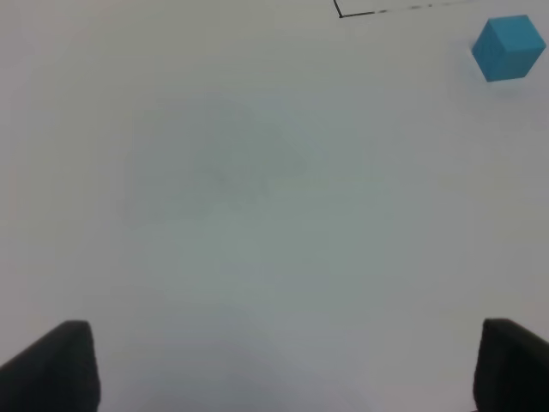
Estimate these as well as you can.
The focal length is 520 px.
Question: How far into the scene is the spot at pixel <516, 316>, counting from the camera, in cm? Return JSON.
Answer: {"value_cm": 38.5}

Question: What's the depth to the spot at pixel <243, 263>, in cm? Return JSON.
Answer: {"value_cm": 38.7}

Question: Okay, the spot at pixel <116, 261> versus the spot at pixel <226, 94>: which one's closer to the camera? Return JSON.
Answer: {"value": "spot at pixel <116, 261>"}

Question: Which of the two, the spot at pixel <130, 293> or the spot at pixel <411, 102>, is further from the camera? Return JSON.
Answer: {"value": "spot at pixel <411, 102>"}

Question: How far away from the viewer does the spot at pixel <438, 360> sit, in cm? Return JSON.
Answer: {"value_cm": 36.4}

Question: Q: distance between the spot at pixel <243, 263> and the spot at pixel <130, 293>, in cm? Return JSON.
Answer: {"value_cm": 8.2}

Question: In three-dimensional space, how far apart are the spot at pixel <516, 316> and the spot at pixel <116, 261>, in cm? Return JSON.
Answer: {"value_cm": 29.4}

